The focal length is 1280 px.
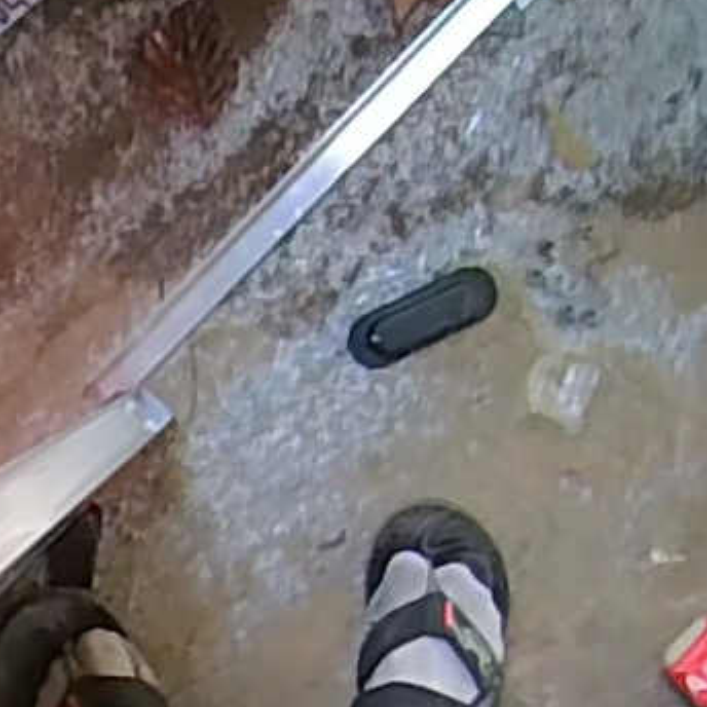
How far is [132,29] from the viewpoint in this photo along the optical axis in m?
0.892

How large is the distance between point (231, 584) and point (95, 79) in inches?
15.17

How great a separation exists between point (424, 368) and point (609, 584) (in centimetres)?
22.5

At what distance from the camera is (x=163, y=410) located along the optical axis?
0.915 metres

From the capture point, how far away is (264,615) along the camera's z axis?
97.3 cm

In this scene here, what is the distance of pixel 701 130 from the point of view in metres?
0.936

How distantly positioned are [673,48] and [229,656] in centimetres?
55.7

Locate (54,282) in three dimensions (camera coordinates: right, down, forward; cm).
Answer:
(-21.6, -5.1, 91.6)

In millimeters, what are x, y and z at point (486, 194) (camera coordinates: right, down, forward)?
(95, -114, 926)

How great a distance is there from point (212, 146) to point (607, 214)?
0.292 m

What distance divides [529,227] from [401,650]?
0.327 metres

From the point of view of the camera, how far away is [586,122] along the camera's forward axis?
92.5cm

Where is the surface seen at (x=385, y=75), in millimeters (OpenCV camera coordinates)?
(22, -195, 904)

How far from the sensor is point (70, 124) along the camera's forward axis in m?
0.901

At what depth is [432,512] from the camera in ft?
3.089

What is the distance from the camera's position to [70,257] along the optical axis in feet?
3.001

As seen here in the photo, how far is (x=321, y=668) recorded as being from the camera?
980 mm

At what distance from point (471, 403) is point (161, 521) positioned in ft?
0.814
